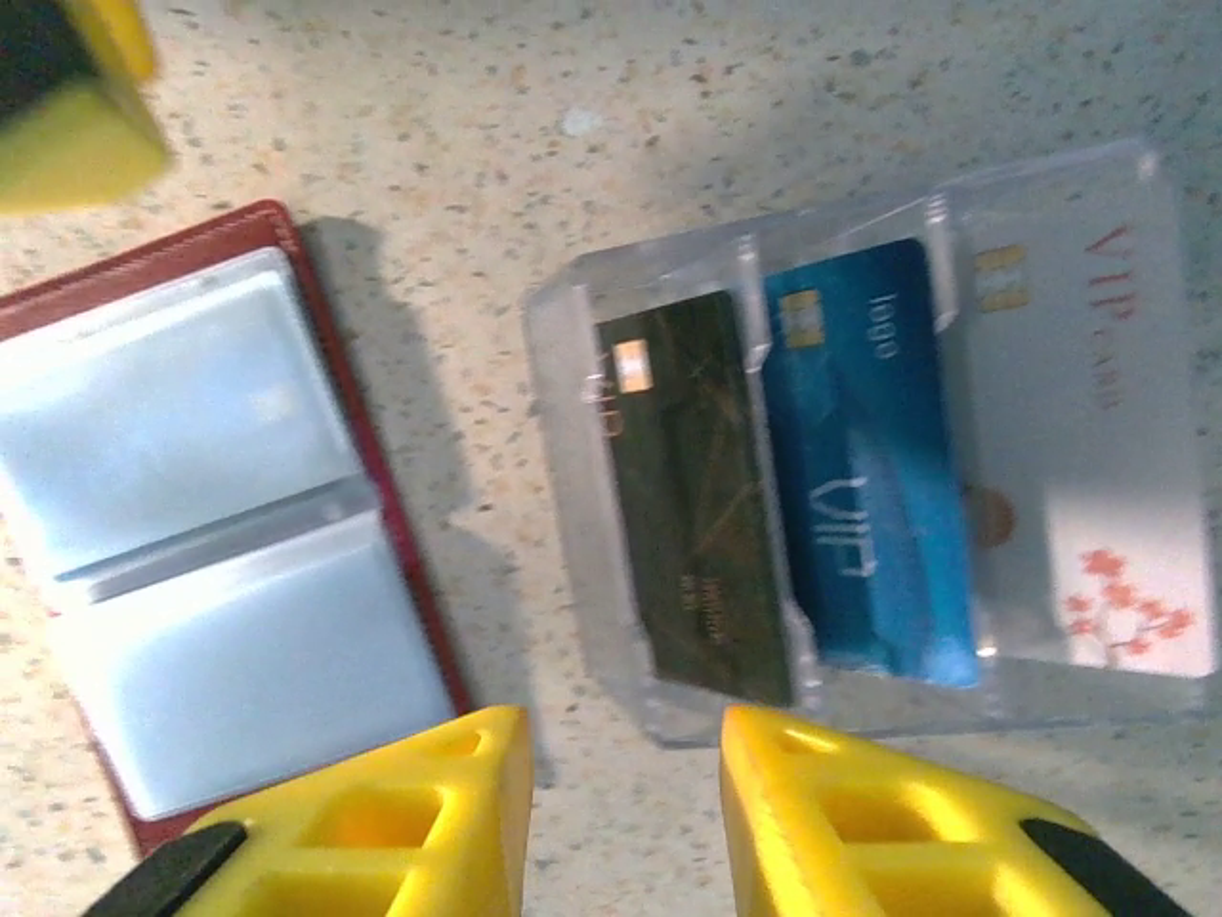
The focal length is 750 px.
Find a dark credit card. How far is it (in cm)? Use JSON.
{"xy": [676, 409], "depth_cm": 15.8}
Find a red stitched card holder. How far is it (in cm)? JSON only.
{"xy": [205, 516], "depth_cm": 19.2}
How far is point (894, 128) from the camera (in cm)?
18.3
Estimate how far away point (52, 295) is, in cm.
19.2
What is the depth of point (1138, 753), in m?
0.198
